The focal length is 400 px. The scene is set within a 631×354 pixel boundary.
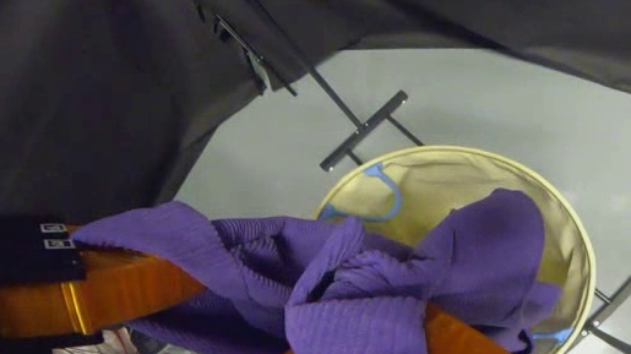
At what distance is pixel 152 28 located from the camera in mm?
1075

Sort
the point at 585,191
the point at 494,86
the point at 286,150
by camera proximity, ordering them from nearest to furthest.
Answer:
1. the point at 585,191
2. the point at 494,86
3. the point at 286,150

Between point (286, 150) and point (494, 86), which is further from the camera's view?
point (286, 150)

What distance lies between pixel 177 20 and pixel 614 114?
1281 mm

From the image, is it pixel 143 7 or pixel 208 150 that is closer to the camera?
pixel 143 7

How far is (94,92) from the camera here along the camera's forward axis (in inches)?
44.18

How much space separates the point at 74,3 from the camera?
32.84 inches

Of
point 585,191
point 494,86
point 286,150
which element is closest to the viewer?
point 585,191

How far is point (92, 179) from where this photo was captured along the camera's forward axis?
1.32 m

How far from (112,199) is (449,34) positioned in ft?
4.57

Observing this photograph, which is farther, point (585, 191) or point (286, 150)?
point (286, 150)

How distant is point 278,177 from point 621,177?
99.7 centimetres

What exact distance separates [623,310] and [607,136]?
47.9 centimetres

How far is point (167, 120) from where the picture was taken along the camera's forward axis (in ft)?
4.65

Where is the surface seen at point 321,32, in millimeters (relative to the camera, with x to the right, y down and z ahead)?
(7, -486, 1100)

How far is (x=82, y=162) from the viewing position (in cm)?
125.0

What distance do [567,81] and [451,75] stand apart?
33.1cm

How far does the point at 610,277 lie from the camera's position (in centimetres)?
66.9

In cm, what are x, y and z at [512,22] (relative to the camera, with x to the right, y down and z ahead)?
(41.4, -37.2, 69.9)

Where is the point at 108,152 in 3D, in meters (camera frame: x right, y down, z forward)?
(-0.775, -0.077, 1.312)

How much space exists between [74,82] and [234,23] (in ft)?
1.85

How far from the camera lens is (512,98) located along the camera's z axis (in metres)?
0.90

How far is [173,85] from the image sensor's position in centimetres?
128.9
